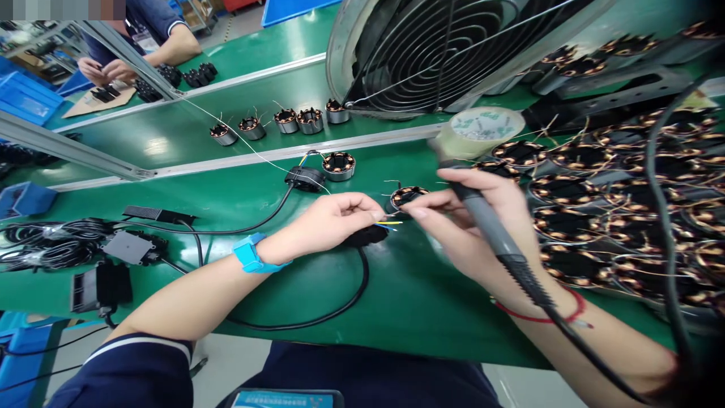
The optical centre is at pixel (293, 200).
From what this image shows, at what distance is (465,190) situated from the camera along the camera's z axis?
0.486ft

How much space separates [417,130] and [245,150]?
0.39 metres

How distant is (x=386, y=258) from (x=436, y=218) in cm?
12.8

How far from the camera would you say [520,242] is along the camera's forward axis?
11.8 cm

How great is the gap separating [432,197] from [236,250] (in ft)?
0.67

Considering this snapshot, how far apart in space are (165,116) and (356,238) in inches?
33.29

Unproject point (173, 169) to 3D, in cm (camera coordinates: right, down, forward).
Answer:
(-31.8, -11.0, 46.8)

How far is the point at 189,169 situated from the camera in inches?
17.76

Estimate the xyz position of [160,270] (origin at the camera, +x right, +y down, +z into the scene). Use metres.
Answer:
(-0.264, 0.184, 0.352)

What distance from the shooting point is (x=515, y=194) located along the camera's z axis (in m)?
0.13

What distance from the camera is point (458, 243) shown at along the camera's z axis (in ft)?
0.46

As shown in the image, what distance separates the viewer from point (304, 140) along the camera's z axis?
1.392 ft

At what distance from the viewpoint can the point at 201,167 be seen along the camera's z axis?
17.48 inches

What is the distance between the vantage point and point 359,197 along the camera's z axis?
18.9 centimetres

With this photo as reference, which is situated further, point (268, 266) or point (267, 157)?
point (267, 157)

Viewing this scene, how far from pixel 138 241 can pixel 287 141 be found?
41.7cm

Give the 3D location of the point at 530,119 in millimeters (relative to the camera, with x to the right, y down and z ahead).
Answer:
(367, -166, 271)

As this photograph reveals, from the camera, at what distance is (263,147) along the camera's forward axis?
0.45 meters

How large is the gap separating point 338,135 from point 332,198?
0.33 meters
